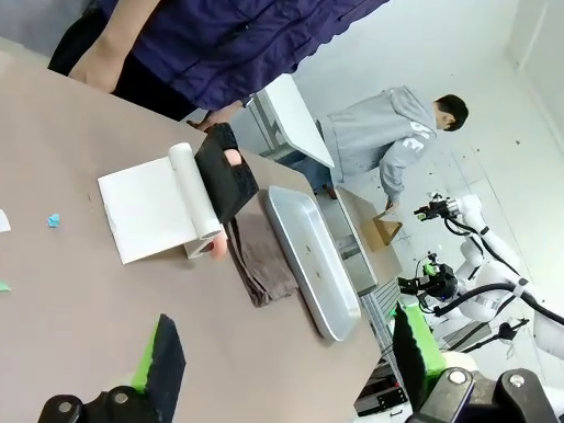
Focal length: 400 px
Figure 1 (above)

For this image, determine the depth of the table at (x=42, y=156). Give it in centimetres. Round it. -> That's 35cm.
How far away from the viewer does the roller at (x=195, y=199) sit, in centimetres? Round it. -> Maybe 42cm.
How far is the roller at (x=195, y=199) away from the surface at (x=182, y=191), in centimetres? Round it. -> Approximately 2cm.
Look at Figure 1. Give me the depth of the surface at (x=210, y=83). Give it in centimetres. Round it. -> Depth: 73cm.
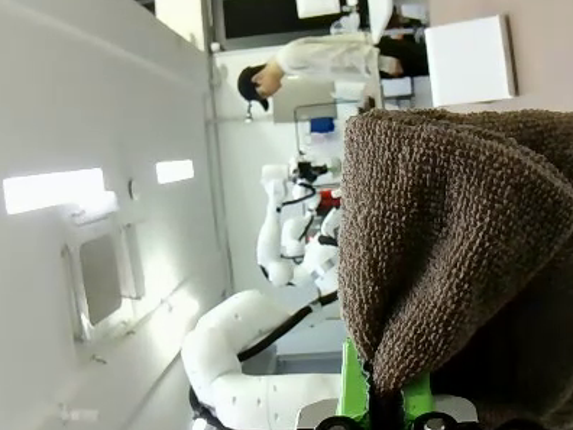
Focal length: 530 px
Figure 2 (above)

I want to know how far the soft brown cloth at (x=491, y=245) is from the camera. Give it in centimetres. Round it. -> Around 11cm.
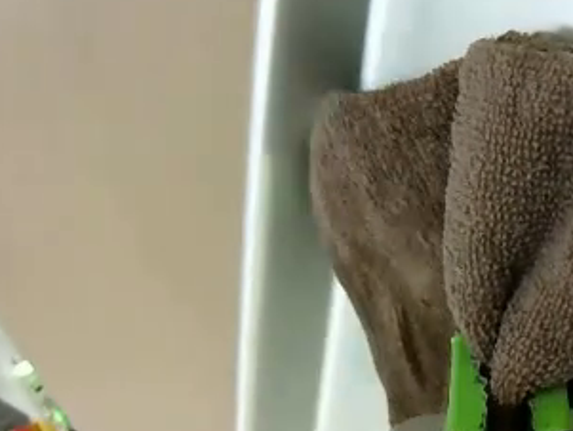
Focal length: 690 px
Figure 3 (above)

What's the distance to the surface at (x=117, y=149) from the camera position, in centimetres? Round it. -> 30cm, roughly.
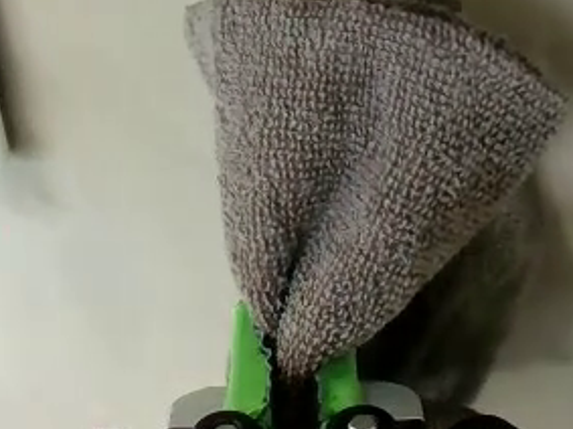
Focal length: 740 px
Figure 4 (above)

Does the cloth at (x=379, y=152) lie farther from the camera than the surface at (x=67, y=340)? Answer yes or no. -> no
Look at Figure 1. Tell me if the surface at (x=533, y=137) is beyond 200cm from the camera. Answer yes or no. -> yes
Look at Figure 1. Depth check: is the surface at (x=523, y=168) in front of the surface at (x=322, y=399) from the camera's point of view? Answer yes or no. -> no
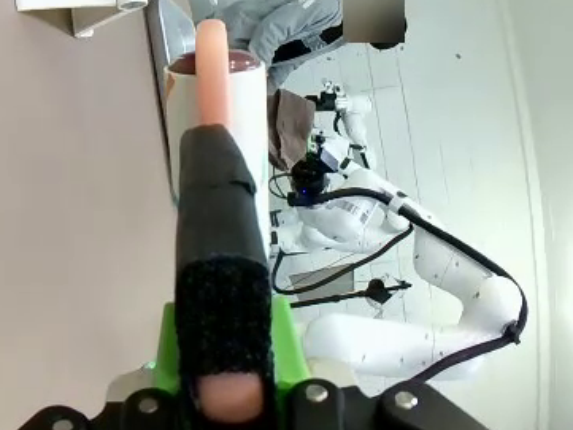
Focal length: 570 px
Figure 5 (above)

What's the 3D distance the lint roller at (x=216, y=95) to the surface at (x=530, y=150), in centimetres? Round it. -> roughly 438cm
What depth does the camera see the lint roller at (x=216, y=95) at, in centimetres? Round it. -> Roughly 16cm.
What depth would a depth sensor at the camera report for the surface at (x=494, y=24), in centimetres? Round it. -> 420cm, roughly.
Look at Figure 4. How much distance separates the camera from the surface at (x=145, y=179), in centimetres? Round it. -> Maybe 27cm.
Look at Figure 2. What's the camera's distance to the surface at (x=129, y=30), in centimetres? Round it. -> I'd estimate 391cm.
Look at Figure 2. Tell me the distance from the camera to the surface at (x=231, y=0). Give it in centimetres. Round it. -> 590cm.
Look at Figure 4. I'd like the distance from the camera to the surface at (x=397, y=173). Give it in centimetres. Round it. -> I'd say 12cm.
